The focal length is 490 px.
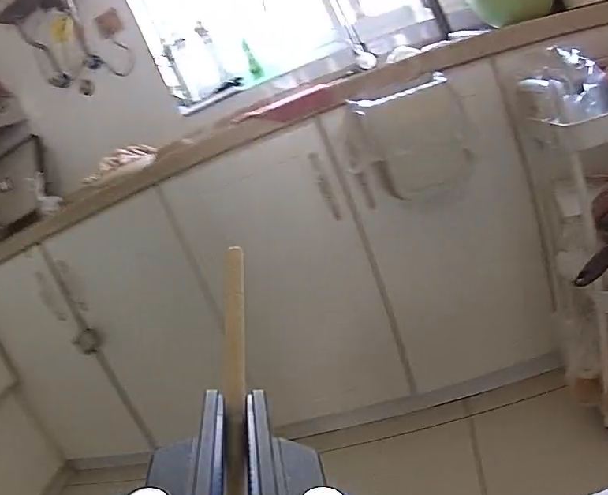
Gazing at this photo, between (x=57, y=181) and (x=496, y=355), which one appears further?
(x=57, y=181)

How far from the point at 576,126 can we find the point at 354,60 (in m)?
0.85

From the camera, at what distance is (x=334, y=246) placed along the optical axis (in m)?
0.99

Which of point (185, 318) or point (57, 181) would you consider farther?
point (57, 181)

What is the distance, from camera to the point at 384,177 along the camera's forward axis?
878 millimetres

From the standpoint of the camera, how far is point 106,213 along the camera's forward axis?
3.376 ft

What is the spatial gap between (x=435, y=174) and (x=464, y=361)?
1.503 ft

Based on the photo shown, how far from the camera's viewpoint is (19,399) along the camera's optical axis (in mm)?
1215

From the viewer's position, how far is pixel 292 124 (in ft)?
3.03

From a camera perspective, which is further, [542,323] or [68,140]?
[68,140]

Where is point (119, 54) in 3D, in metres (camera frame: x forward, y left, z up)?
(1.420, 0.581, 0.646)

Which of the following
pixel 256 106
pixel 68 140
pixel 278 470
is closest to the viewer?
pixel 278 470

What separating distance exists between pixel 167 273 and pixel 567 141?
2.776ft

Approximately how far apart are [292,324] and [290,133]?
40.9 cm

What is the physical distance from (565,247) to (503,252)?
14.7 cm

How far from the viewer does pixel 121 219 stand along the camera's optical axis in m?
1.03

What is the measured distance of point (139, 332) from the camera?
1.12 m

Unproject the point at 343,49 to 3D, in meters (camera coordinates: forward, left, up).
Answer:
(1.345, -0.128, 0.581)

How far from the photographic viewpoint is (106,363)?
1158 millimetres

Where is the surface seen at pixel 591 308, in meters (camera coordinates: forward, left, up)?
(0.781, -0.536, -0.099)

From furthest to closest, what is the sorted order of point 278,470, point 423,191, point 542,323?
point 542,323 → point 423,191 → point 278,470

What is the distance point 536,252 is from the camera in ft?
3.06

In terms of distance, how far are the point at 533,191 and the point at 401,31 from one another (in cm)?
65.7
